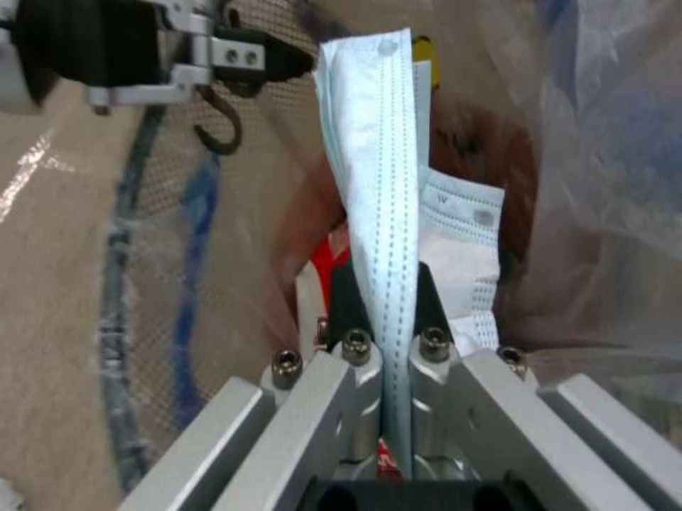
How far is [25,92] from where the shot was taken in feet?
0.459

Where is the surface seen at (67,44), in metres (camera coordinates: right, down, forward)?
(-0.109, -0.063, 0.136)

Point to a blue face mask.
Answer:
[376,191]

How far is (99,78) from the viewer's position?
0.140 meters

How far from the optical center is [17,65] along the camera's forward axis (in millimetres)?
135

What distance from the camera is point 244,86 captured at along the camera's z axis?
0.612 feet

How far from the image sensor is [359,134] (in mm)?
114

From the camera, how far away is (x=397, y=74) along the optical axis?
118 mm

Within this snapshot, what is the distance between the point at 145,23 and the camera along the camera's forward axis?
0.147 metres

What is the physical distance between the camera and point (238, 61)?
0.579 feet
